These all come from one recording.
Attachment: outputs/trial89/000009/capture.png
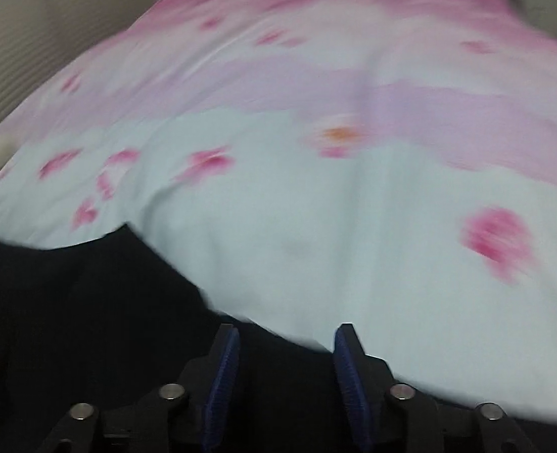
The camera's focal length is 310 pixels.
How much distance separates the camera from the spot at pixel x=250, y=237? The depth is 22.0 cm.
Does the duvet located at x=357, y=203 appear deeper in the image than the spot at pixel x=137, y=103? no
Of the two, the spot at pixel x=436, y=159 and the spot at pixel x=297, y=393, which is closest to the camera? The spot at pixel x=297, y=393 is nearer.
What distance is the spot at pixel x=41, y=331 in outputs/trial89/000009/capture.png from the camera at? Maybe 18.2 cm.
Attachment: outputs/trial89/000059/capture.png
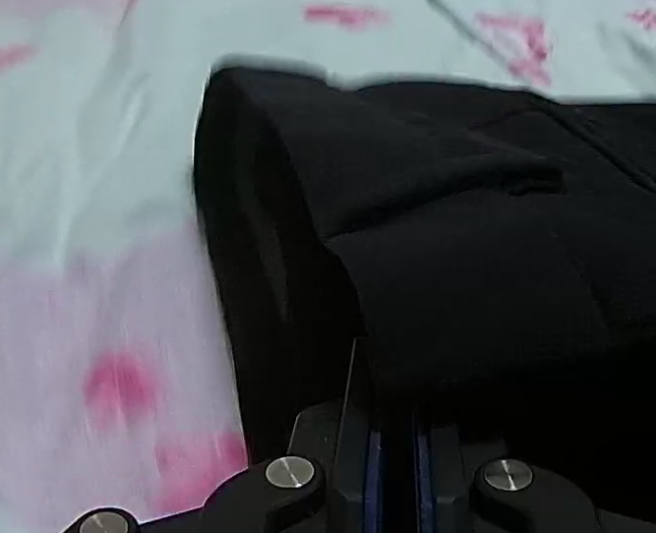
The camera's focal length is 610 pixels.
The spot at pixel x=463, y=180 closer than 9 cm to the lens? no
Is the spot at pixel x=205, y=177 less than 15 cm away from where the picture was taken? no
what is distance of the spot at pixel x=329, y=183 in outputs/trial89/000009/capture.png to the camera 24.4 cm from the camera.
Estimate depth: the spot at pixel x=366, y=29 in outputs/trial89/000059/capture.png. The depth is 38.4 cm.
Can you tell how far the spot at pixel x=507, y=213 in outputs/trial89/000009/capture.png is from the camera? Around 21.4 cm.
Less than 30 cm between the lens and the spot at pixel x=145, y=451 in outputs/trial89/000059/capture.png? yes
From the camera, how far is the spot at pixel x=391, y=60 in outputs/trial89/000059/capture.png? The depth is 36.2 cm.
